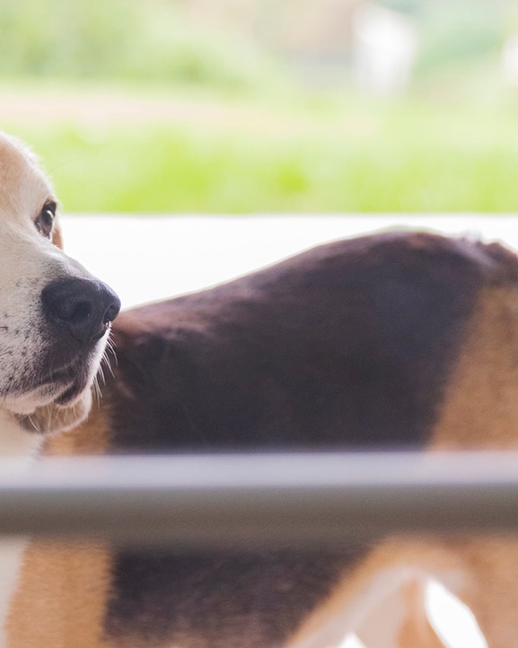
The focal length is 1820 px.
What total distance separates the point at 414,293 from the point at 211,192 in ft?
15.0

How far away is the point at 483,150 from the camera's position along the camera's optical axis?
6665mm

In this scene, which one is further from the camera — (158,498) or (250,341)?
(250,341)

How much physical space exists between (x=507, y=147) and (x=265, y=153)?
0.88 meters

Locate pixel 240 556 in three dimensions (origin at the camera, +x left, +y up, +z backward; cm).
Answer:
(2, -20, -158)

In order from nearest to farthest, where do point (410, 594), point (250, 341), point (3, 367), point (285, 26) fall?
1. point (3, 367)
2. point (250, 341)
3. point (410, 594)
4. point (285, 26)

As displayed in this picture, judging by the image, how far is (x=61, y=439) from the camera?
1.43 meters

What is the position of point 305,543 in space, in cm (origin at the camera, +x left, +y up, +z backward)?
(-4, -19, -161)

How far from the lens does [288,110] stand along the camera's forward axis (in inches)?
286

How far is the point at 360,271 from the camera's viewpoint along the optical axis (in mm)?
1651

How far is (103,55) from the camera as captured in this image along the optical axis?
748 centimetres

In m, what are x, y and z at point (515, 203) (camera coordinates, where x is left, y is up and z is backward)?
(-0.86, 0.41, -6.20)

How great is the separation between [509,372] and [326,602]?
0.27m

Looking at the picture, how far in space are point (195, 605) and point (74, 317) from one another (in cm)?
36

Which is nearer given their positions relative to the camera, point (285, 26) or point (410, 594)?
point (410, 594)

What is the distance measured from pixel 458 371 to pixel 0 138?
506mm

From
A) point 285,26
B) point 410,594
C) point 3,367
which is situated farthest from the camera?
point 285,26

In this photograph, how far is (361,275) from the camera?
165cm

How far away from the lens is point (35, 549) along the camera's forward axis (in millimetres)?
1388

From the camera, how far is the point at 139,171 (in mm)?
6076

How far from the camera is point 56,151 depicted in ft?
19.1

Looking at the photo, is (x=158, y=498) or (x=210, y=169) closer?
(x=158, y=498)

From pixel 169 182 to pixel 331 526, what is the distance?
229 inches
